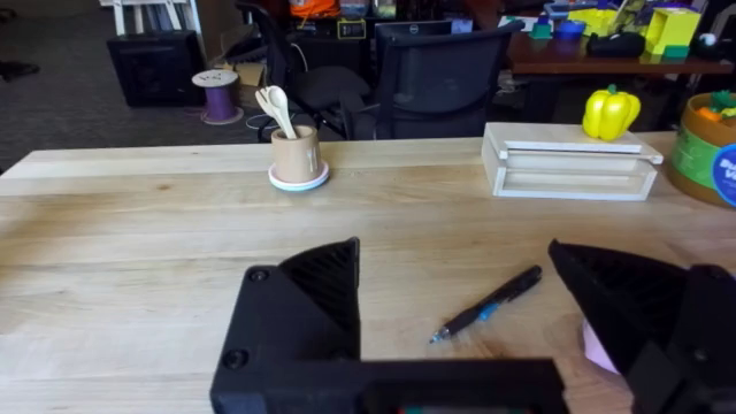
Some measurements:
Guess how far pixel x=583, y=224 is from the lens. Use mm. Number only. 478
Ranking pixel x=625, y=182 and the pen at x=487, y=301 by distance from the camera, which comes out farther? pixel x=625, y=182
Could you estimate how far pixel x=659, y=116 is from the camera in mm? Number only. 2154
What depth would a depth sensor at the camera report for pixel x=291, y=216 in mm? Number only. 500
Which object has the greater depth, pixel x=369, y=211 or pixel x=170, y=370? pixel x=369, y=211
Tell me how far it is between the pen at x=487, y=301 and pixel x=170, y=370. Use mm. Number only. 274
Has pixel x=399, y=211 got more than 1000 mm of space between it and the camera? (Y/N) N
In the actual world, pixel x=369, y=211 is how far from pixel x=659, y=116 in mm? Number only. 2286
